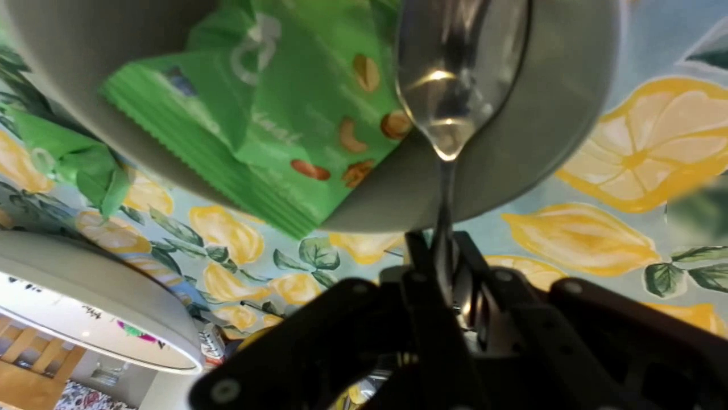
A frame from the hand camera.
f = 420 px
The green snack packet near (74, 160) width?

37 mm

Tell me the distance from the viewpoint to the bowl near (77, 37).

124 mm

